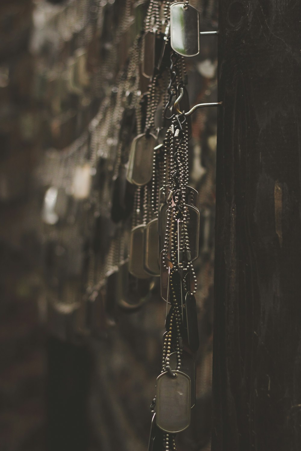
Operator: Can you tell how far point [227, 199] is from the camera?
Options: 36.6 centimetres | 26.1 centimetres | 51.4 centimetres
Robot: 51.4 centimetres
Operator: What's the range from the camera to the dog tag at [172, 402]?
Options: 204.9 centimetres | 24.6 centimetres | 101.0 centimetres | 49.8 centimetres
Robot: 49.8 centimetres
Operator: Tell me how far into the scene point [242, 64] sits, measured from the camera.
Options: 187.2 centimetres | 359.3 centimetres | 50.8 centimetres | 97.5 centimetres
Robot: 50.8 centimetres
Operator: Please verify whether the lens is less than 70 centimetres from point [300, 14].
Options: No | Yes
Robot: Yes
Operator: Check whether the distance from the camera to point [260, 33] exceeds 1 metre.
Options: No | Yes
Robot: No
